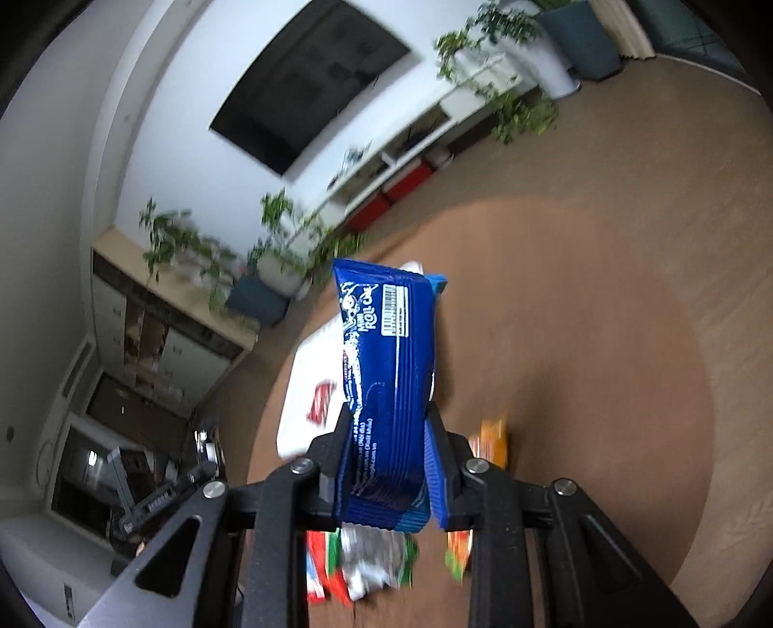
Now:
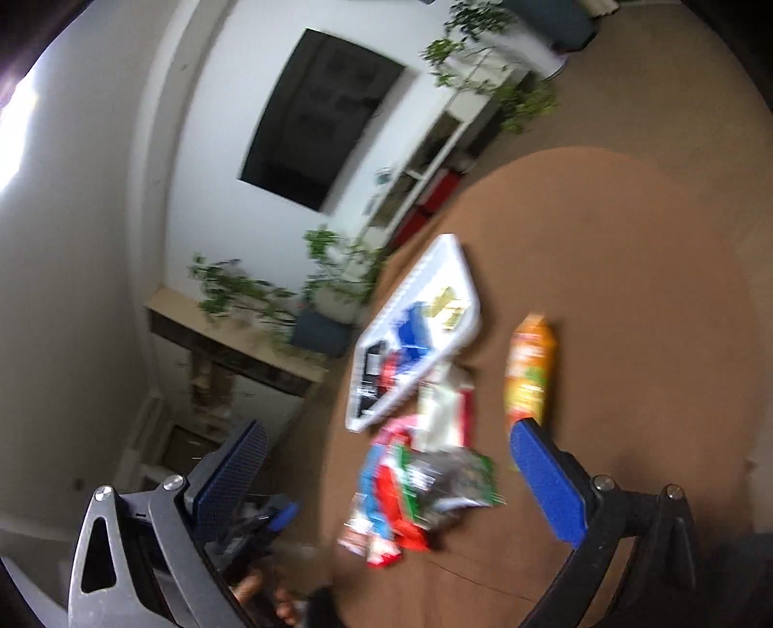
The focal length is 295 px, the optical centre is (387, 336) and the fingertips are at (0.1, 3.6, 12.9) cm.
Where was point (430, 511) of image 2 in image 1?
[353, 572]
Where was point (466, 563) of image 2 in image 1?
[390, 620]
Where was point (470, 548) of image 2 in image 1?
[394, 609]
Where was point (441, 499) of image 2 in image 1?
[364, 566]
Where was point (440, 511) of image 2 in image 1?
[363, 574]
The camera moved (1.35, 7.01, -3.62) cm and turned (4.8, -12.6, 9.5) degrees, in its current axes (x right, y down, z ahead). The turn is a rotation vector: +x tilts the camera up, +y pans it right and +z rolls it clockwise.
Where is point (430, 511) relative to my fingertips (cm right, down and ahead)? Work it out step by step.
Match in image 1: (353, 572)
Lens distortion: too large to triangulate
Depth by eye ≈ 19.8 cm
Right of the camera ≈ 3.3 cm
Down from the camera ≈ 13.6 cm
From the fingertips = (right, down, depth) - fingertips = (3.3, 13.6, 19.8) - (0.1, 3.6, 12.9) = (3.2, 10.0, 6.9) cm
Between the fingers? no
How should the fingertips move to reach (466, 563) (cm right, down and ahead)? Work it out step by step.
Match in image 1: (390, 620)
Lens distortion: too large to triangulate
Depth by eye ≈ 16.6 cm
Right of the camera ≈ 5.9 cm
Down from the camera ≈ 17.0 cm
From the fingertips = (right, down, depth) - fingertips = (5.9, 17.0, 16.6) - (0.1, 3.6, 12.9) = (5.8, 13.4, 3.7) cm
Between the fingers? no
